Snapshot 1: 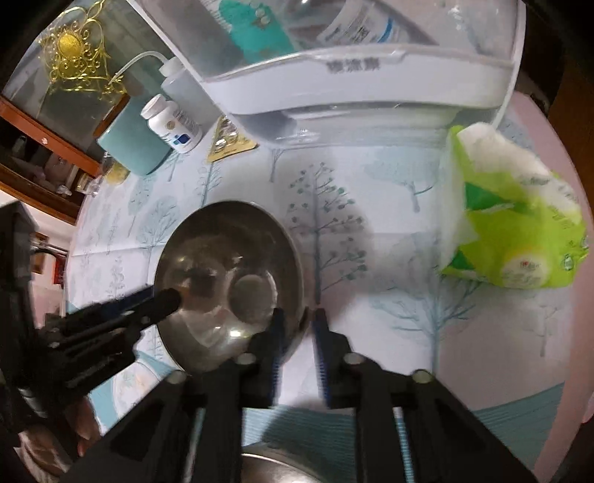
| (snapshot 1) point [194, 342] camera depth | 14.9 centimeters |
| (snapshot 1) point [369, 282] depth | 16.5 centimeters |
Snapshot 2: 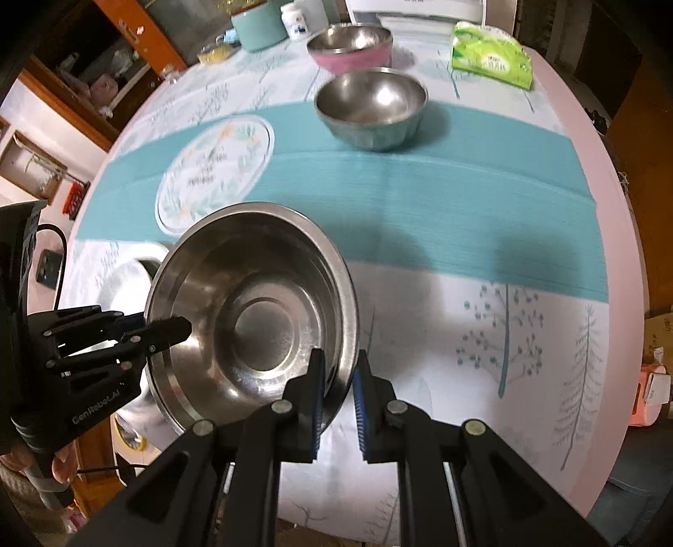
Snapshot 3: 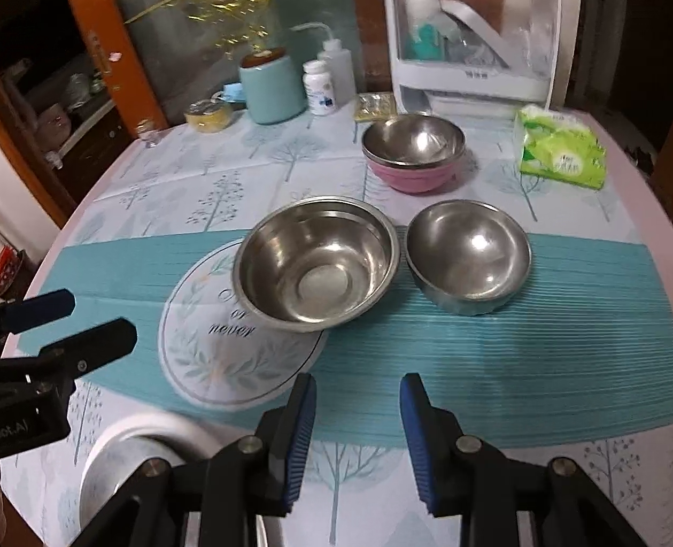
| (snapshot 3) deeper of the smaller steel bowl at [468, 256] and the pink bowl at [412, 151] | the pink bowl |
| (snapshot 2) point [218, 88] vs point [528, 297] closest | point [528, 297] |
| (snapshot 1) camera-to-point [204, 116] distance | 27.1 centimeters |
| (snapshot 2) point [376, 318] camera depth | 19.9 centimeters |
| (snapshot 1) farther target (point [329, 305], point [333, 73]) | point [329, 305] |
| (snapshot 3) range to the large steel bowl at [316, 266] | 33.9 centimeters |
